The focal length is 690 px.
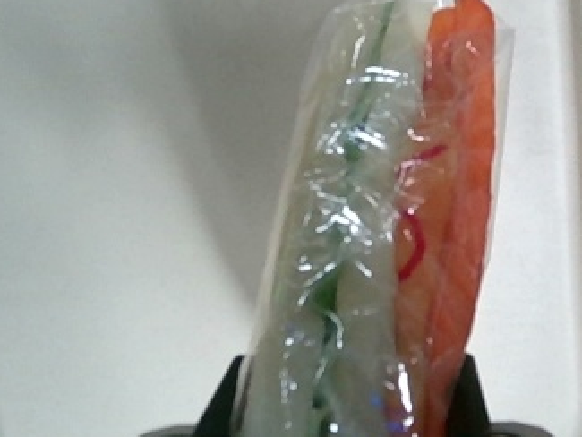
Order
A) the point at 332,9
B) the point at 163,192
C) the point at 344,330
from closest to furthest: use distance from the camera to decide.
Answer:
the point at 344,330 → the point at 332,9 → the point at 163,192

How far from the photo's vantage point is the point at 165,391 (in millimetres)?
298

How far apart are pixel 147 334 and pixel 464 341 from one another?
0.185m

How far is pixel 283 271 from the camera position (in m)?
0.131

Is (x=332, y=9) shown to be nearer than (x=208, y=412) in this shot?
No

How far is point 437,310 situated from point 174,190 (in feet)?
0.551

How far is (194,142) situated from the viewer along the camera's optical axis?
271 millimetres

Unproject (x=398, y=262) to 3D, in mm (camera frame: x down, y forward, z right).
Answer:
(8, 127, 20)

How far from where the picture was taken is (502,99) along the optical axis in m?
0.256

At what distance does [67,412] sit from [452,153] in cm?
22.7

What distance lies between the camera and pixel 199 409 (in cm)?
29.8

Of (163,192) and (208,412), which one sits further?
(163,192)

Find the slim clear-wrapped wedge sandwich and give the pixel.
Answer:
[380,255]

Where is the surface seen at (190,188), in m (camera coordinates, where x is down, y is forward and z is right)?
(-0.012, 0.275, -0.038)

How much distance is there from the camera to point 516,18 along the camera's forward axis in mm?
249

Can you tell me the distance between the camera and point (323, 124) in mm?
137

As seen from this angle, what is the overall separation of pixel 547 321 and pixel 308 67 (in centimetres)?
14.3

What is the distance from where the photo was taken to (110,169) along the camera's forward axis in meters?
0.276
